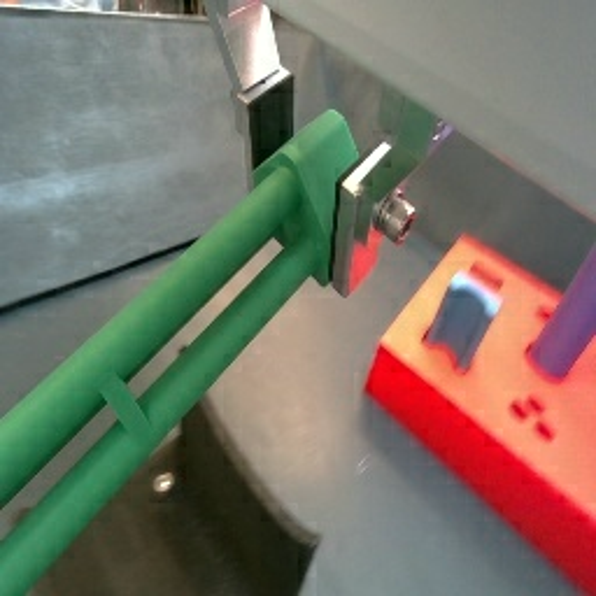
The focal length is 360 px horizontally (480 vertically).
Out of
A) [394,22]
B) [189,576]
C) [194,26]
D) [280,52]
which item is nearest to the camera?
[394,22]

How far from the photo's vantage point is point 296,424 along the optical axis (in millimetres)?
304

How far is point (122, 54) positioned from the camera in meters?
0.40

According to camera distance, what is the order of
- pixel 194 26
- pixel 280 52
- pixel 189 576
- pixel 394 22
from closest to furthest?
pixel 394 22 < pixel 189 576 < pixel 194 26 < pixel 280 52

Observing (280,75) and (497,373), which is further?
(497,373)

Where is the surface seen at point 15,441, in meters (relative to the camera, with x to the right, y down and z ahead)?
(-0.064, 0.025, 0.083)

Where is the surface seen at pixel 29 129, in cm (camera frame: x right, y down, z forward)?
(-24.5, -11.9, 33.7)

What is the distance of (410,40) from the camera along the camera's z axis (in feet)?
0.23

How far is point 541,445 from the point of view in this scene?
0.897 feet

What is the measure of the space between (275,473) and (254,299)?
0.617ft

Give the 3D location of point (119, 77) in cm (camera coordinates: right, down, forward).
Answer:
(-18.8, -18.2, 39.6)

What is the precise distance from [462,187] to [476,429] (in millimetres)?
309

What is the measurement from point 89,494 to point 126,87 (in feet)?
1.30

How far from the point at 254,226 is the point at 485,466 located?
26.5 cm

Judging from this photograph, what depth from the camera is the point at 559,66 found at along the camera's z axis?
55mm

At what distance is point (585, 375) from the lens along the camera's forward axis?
1.106 feet

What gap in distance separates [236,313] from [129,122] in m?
0.36

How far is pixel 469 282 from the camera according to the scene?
29.7cm

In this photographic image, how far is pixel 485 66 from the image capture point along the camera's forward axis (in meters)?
0.06

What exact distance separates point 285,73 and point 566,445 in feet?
0.98

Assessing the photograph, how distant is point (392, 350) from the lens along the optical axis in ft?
1.01

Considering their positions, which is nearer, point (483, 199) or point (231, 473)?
point (231, 473)

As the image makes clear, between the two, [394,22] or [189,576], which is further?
[189,576]
